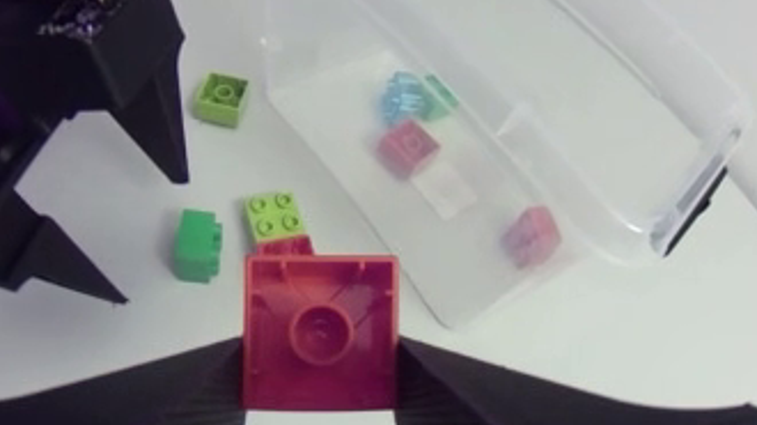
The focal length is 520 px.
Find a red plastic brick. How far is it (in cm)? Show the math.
Pixel: (320, 334)
Opposite edges: (319, 410), (322, 259)
Size in the image = √((322 - 319)² + (410 - 259)²) = 151 px
Actual size ≈ 3.0 cm
Depth = focal length × actual size / size in the image = 520 × 3.0 / 151 = 10.3 cm
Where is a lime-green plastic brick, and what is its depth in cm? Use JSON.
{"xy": [219, 104], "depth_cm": 35.1}
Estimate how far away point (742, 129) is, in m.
0.22
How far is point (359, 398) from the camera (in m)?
0.10
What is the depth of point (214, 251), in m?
0.29
